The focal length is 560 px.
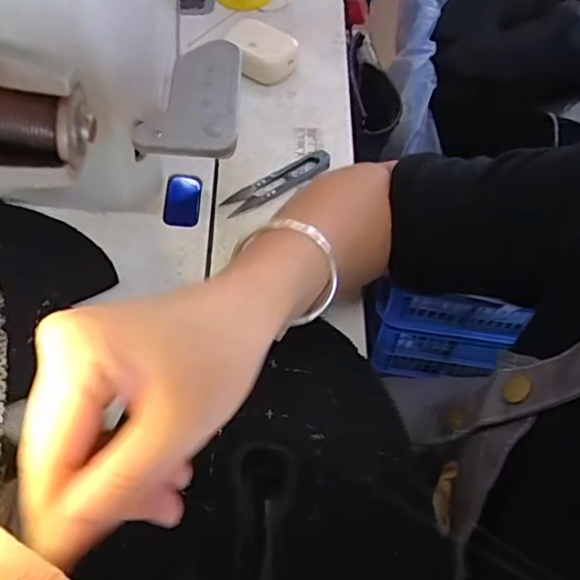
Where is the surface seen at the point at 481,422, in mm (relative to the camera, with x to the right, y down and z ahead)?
(102, 71, 301)

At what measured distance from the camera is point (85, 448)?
18.3cm

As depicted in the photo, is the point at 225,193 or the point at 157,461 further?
the point at 225,193

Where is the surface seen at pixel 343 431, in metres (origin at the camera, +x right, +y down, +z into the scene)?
(0.031, 0.081, 0.323)

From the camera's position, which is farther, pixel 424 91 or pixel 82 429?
pixel 424 91

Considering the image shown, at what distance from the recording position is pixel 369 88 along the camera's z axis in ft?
1.95

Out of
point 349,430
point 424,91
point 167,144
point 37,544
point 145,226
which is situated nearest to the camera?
point 37,544

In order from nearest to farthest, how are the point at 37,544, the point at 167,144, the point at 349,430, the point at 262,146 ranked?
1. the point at 37,544
2. the point at 349,430
3. the point at 167,144
4. the point at 262,146

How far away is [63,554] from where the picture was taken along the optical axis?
17.5 cm

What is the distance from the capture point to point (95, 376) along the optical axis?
18.1 cm

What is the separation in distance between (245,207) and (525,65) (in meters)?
0.66

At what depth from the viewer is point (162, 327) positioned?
0.20 metres

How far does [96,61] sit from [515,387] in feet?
0.99

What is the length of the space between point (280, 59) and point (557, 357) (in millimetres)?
379

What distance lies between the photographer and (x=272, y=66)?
0.53 meters

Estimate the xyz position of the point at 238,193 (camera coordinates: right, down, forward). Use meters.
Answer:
(-0.043, -0.081, 0.471)

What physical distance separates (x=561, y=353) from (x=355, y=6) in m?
0.56

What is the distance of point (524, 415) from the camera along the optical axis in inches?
11.03

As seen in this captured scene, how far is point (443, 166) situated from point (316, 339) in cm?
13.6

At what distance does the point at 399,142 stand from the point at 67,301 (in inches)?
18.89

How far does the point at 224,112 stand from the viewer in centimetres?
39.1

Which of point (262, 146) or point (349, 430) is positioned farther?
point (262, 146)

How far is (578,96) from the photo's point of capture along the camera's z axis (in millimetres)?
917
